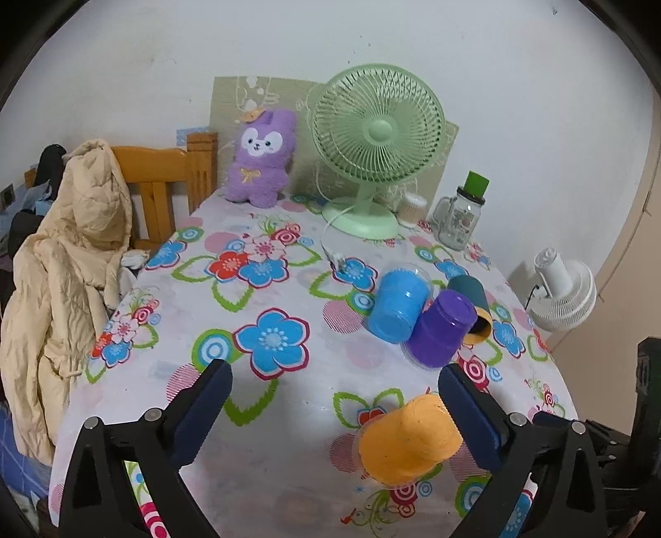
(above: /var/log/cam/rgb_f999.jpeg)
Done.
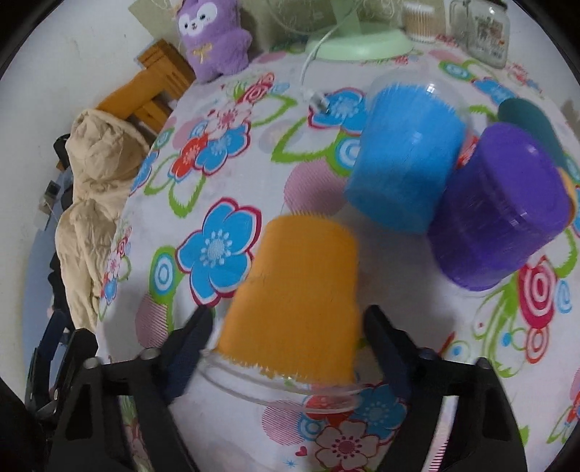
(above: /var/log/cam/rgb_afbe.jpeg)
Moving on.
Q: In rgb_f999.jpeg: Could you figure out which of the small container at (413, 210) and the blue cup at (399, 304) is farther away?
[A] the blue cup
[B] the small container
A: B
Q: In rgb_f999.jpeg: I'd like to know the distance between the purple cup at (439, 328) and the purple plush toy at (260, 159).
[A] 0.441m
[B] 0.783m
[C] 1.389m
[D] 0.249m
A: A
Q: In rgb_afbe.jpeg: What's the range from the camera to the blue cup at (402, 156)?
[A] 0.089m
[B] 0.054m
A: A
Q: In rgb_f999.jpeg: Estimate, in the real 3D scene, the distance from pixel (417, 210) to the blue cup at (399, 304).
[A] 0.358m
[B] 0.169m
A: A
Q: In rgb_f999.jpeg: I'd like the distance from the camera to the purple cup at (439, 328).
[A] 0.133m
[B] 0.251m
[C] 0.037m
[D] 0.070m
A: B
